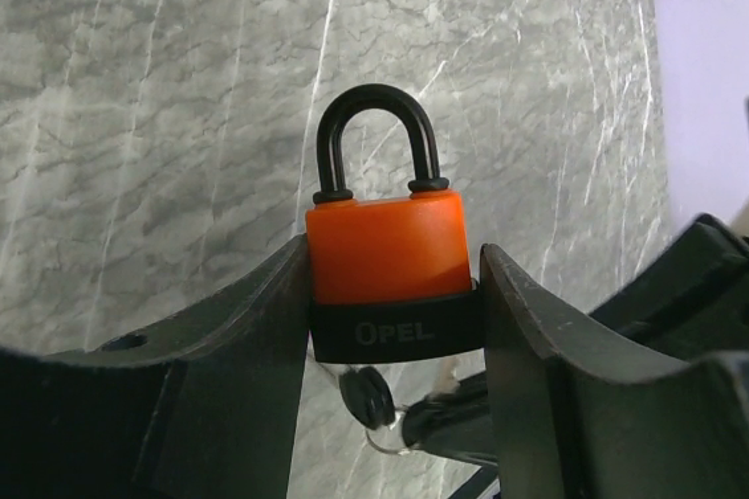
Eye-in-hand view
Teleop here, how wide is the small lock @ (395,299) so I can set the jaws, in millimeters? About 40 millimeters
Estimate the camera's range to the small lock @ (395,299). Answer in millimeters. About 132 millimeters
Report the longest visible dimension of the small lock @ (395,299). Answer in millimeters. About 71 millimeters
